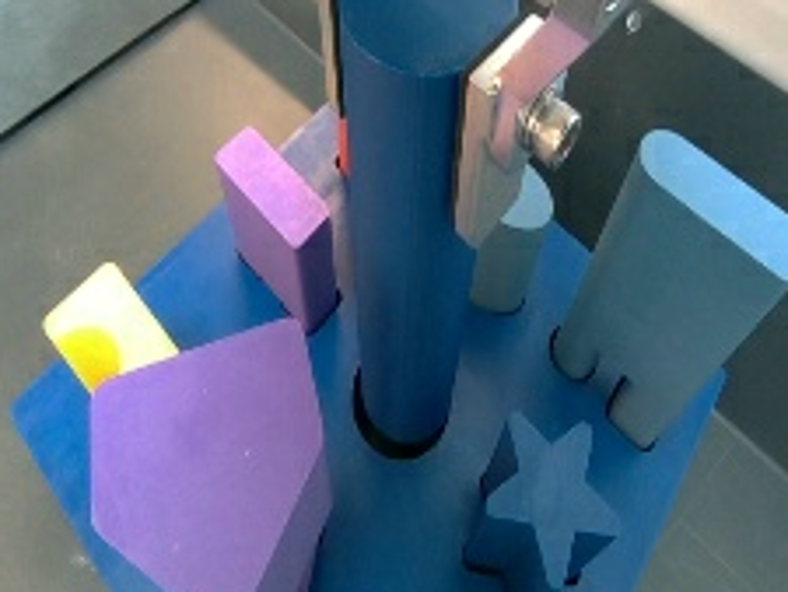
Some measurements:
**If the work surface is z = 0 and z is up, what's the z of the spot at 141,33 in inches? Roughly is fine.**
about 0 inches

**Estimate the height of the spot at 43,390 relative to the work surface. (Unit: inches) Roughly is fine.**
about 2 inches

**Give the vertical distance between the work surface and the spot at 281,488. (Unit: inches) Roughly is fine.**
about 6 inches

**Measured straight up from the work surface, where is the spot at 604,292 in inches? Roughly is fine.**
about 4 inches

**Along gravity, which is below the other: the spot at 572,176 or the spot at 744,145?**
the spot at 572,176

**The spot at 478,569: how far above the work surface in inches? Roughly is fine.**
about 2 inches

